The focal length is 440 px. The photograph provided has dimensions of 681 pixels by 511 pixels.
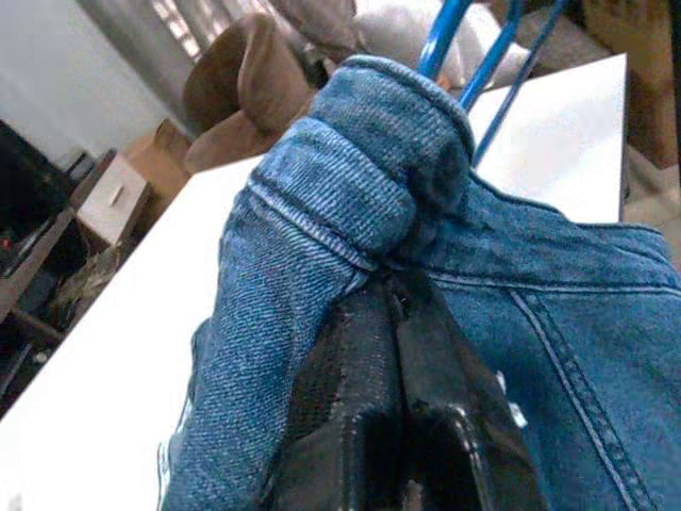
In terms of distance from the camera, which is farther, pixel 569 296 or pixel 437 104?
pixel 569 296

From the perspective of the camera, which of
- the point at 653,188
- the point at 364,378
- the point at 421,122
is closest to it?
the point at 364,378

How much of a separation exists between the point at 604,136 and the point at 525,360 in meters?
0.320

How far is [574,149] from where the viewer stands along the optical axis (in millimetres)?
365

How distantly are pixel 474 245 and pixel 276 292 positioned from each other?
0.061 meters

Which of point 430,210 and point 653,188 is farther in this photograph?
point 653,188

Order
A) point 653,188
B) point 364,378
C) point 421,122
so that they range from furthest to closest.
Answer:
point 653,188, point 421,122, point 364,378

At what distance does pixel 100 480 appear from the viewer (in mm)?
408

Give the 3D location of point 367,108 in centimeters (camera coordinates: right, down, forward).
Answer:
(0.5, -3.0, 8.6)

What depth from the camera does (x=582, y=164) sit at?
0.350 m

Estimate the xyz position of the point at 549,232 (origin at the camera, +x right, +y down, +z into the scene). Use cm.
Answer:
(6.1, -0.8, 12.7)

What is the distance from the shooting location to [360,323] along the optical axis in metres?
0.074

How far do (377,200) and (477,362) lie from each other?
0.035m

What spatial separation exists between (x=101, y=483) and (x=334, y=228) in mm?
451

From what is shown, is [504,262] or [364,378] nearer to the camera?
[364,378]

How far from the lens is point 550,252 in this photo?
0.410 ft

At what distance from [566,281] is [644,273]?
1.11 inches

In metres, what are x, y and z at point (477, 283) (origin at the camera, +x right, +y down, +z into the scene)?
(0.036, 0.007, 0.117)

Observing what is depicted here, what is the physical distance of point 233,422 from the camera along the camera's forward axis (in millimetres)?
80

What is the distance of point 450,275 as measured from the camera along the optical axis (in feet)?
0.374

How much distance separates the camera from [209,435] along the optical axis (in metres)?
0.080

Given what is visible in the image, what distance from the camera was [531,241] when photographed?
0.124m

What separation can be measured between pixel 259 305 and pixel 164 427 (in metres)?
0.390
